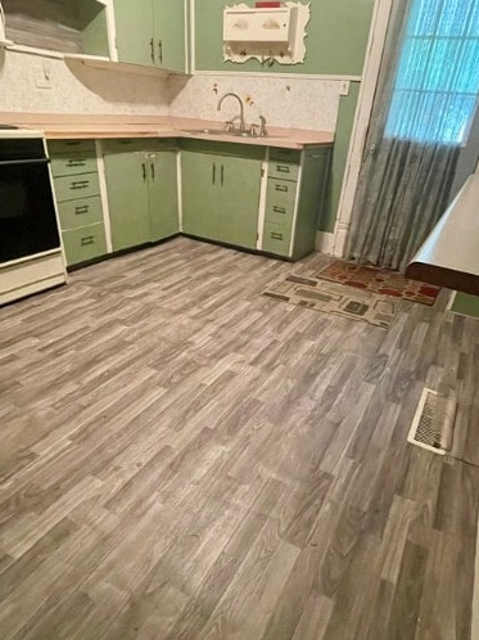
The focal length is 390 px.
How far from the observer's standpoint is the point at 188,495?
1251mm

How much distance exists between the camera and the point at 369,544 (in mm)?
1112

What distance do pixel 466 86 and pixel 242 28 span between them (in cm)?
180

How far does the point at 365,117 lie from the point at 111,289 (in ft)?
7.61

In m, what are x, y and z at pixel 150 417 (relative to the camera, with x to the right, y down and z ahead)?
(-0.35, 0.40, 1.56)

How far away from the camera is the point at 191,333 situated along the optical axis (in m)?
2.15

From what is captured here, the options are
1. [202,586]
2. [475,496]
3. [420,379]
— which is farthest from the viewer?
[420,379]

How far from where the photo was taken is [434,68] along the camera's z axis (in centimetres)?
265

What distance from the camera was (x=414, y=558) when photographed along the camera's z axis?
107 cm

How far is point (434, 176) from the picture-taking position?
2.81 metres

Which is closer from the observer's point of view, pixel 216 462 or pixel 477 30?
pixel 216 462

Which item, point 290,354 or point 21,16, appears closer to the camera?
point 290,354

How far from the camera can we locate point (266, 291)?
8.88 ft

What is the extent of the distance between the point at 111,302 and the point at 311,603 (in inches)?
77.4

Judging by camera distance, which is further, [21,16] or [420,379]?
[21,16]

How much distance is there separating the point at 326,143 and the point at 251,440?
8.43ft

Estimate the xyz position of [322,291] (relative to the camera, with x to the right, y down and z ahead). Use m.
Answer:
(0.61, -0.20, 2.75)

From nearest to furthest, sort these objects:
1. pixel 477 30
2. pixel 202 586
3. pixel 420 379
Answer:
pixel 202 586
pixel 420 379
pixel 477 30

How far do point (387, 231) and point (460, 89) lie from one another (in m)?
1.03

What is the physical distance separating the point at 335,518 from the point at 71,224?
95.7 inches

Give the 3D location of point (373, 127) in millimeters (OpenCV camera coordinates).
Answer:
(1034, -1455, 2959)

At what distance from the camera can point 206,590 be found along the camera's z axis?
100 cm

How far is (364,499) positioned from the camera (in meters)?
1.25
